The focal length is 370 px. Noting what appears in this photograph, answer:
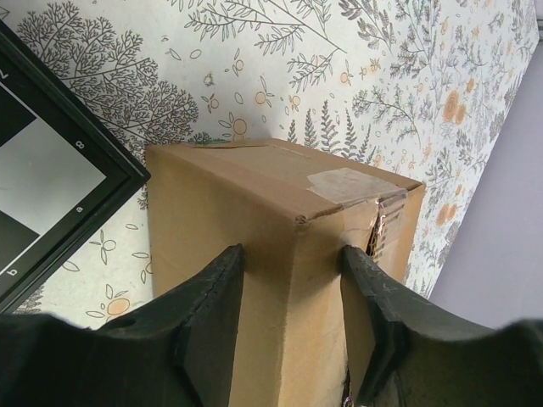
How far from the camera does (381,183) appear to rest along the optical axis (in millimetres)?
170

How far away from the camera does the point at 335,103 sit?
296 millimetres

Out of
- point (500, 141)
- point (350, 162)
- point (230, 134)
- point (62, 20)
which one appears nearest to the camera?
point (62, 20)

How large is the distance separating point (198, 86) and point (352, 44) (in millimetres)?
143

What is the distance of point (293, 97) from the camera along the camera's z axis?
0.863 feet

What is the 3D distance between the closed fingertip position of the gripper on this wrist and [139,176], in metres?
0.088

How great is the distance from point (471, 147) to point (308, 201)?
1.707 feet

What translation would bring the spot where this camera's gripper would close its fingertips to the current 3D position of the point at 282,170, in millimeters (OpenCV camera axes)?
(-5, -36, 24)

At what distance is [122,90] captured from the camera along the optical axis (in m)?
0.185

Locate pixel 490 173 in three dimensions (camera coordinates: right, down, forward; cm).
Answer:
(40.5, -5.6, 64.0)

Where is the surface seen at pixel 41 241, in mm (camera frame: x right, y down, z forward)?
(-98, 16, 164)

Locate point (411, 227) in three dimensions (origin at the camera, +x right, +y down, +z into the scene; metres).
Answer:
(0.073, 0.013, 0.185)

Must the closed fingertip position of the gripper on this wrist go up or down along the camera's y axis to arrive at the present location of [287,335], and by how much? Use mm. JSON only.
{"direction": "down", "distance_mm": 30}

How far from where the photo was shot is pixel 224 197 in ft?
0.494

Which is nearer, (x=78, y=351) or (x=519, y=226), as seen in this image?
(x=78, y=351)

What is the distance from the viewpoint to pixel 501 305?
0.589 metres

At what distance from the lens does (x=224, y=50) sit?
0.704 feet

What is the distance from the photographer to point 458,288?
25.13 inches

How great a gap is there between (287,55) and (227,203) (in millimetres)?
142

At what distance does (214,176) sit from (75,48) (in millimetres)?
85

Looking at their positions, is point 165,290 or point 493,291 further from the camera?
point 493,291

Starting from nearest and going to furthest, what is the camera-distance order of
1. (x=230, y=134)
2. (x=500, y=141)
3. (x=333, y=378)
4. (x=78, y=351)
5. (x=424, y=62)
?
(x=78, y=351), (x=333, y=378), (x=230, y=134), (x=424, y=62), (x=500, y=141)

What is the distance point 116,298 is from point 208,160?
0.356 ft

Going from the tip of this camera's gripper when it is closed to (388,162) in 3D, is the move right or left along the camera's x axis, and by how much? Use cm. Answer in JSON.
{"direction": "right", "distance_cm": 11.6}

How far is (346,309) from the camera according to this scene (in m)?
0.119

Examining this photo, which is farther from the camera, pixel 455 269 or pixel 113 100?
pixel 455 269

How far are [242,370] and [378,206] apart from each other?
0.314ft
